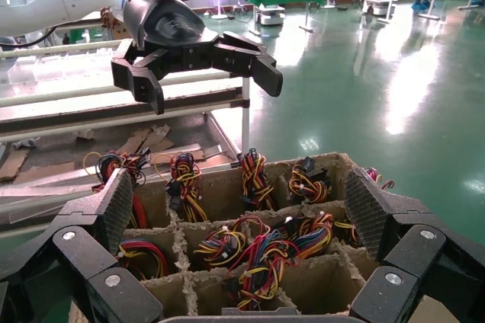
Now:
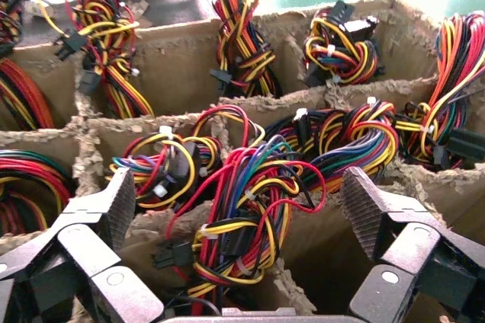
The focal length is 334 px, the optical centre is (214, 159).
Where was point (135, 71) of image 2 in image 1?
[199, 197]
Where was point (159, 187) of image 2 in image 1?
[224, 253]
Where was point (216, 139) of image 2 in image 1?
[244, 232]
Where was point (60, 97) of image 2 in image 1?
[152, 210]
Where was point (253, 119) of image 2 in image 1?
[264, 222]
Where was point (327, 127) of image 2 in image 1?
[303, 226]
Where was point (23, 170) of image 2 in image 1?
[149, 248]
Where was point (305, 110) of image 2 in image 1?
[290, 218]
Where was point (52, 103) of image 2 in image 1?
[147, 213]
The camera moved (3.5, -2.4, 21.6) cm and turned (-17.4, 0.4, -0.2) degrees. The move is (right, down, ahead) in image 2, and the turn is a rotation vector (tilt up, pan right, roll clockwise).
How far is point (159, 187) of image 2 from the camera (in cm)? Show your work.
Match in image 1: (224, 253)
Lens distortion: small
Without the rotation = (224, 253) rotated by (17.4, -0.4, 0.2) degrees = (221, 149)
Disparity in x = 221 − 159 = 62 px
Pixels from centre = 221 − 214 = 7 px
Depth = (focal length × move right − pixels from centre × move ahead) ÷ disparity = (334 × 3.5 − 7 × 21.6) ÷ 62 = (1169 − 151.2) ÷ 62 = 1017.8 ÷ 62 = 16.4 cm
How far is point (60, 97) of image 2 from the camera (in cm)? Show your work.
Match in image 1: (152, 210)
Lens distortion: small
Without the rotation = (152, 210) rotated by (17.4, -0.4, 0.2) degrees = (150, 108)
Disparity in x = 150 − 60 = 90 px
Pixels from centre = 150 − 214 = -64 px
Depth = (focal length × move right − pixels from centre × move ahead) ÷ disparity = (334 × 3.5 − (-64) × 21.6) ÷ 90 = (1169 − (-1382.4)) ÷ 90 = 2551.4 ÷ 90 = 28.3 cm
